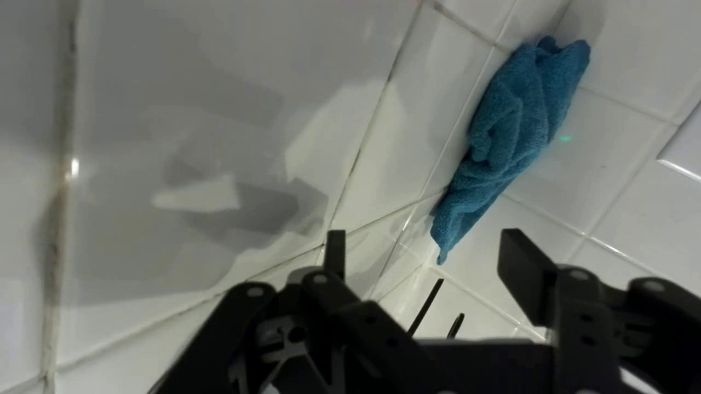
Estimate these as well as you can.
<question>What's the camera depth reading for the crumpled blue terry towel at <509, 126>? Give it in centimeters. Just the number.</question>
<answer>27.2</answer>
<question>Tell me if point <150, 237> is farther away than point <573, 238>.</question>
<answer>no</answer>
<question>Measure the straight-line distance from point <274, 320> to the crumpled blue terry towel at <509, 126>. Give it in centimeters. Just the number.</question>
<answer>22.1</answer>
